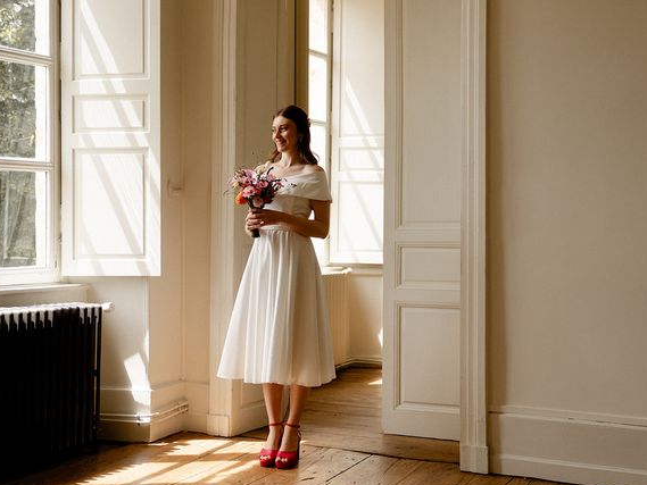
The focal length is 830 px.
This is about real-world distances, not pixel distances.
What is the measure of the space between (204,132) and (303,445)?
181 cm

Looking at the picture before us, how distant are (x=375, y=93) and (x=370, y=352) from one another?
215 cm

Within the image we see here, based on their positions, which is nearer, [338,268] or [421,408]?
[421,408]

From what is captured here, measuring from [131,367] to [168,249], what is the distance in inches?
26.2

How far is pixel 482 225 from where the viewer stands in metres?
3.94

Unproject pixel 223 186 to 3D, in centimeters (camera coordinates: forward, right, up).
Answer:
(461, -56, 31)

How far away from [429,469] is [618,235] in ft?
4.67

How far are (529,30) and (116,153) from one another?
222 cm

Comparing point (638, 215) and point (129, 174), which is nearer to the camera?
point (638, 215)

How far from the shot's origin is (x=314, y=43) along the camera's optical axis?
22.3ft

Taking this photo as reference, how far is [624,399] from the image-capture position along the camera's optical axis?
370 cm

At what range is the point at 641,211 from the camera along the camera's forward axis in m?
3.66

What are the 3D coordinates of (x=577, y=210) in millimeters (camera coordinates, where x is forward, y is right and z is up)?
(3794, 1168, 147)

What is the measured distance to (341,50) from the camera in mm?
6909

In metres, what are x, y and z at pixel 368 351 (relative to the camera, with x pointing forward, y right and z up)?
(6.91, 0.38, -0.91)

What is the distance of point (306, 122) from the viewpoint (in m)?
4.15

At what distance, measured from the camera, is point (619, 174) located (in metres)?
3.71

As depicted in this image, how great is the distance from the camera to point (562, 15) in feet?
12.5

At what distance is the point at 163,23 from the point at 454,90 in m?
1.63

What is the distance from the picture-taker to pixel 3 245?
424 centimetres

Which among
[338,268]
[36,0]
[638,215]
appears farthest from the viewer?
[338,268]

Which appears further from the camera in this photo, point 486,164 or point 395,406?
point 395,406

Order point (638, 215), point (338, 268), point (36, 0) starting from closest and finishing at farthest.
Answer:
point (638, 215) → point (36, 0) → point (338, 268)
